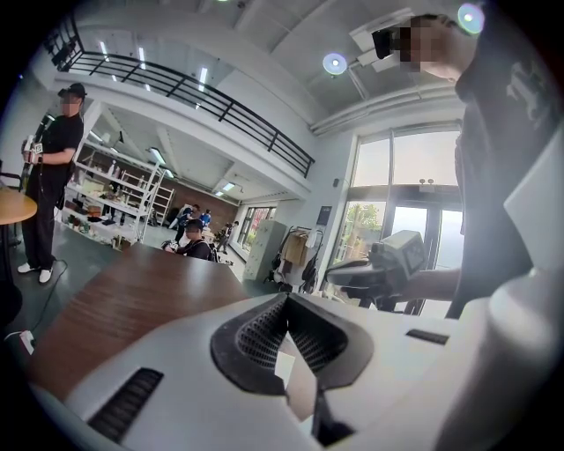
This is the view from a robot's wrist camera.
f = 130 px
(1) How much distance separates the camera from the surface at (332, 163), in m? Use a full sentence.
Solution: The z-distance from the camera to the surface at (332, 163) is 3.19 metres.
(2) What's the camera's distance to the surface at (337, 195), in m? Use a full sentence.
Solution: In camera coordinates, the surface at (337, 195) has a depth of 2.81 metres.
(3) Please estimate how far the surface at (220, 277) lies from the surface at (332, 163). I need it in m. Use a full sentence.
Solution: The surface at (220, 277) and the surface at (332, 163) are 3.52 metres apart.
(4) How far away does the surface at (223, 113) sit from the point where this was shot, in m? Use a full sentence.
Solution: Relative to the camera, the surface at (223, 113) sits at a depth of 2.20 metres.
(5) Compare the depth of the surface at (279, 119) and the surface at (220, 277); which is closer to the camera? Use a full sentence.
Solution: For the surface at (279, 119) versus the surface at (220, 277), closer to the camera is the surface at (220, 277).
